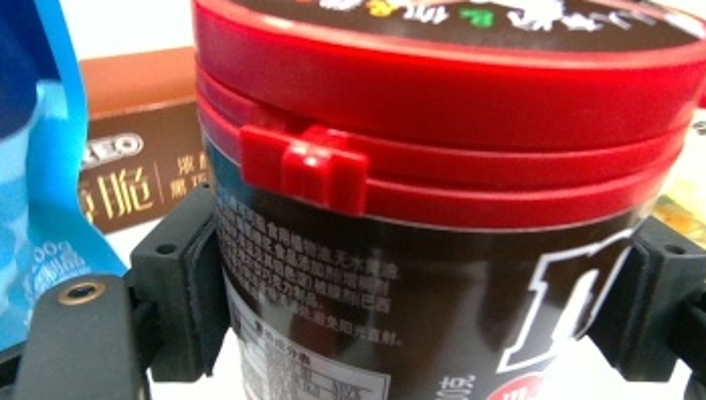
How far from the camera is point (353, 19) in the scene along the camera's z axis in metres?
0.044

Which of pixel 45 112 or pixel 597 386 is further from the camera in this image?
pixel 597 386

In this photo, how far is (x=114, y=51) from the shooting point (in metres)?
0.188

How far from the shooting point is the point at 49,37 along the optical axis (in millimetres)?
100

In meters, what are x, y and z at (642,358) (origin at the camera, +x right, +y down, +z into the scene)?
(0.049, 0.027, 0.072)

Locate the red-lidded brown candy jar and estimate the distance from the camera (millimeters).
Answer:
(423,211), 44 millimeters

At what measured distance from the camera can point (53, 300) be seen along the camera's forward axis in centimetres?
6.8

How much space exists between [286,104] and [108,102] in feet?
0.522

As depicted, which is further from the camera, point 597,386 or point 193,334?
point 597,386

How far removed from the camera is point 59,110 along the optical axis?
112 mm

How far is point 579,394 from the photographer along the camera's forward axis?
0.153 m

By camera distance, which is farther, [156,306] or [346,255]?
[156,306]

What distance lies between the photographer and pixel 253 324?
6.7cm

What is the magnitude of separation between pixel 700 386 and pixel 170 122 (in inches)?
6.56

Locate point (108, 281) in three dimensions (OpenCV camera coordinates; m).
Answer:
(-0.040, 0.013, 0.072)

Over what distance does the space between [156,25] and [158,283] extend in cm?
16.1

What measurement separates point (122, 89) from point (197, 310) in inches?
5.38

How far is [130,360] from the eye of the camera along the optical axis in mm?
56
